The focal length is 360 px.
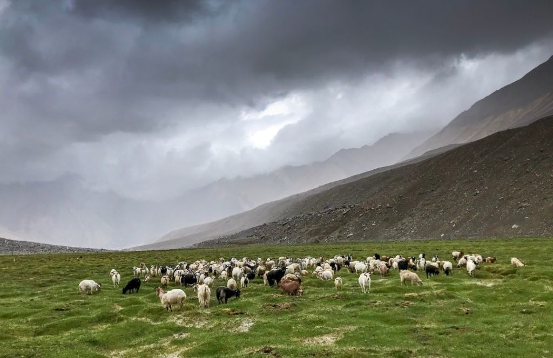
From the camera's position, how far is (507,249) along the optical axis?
53.3m

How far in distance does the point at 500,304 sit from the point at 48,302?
115 feet

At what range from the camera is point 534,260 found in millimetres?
41438

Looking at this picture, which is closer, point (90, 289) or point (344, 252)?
point (90, 289)

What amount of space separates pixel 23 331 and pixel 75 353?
7.59 m

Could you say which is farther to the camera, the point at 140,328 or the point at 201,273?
the point at 201,273

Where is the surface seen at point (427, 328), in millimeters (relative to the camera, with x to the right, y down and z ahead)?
(8444, 8384, 20375)

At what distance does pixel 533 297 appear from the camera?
2489 centimetres

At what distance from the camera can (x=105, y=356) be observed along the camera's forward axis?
1902cm

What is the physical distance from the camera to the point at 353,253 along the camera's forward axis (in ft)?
221

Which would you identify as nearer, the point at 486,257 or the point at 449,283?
the point at 449,283

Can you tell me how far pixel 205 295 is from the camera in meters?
27.5

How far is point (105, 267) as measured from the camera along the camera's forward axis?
2398 inches

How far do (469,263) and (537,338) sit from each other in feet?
60.4

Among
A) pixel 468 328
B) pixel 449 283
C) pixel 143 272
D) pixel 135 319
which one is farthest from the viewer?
pixel 143 272

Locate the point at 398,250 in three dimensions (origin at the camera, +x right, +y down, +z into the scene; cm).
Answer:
(2219, 1308, 6606)

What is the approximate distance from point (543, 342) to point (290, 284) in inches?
688

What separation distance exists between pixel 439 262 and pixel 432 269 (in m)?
4.78

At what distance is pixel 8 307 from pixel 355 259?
42.6 metres

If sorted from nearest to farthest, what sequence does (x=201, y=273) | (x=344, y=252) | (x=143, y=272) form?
(x=201, y=273)
(x=143, y=272)
(x=344, y=252)

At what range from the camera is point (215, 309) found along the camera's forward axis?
2625cm

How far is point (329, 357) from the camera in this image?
17031 millimetres

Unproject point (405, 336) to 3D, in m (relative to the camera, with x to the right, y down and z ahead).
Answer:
(6.87, 8.39, 19.42)
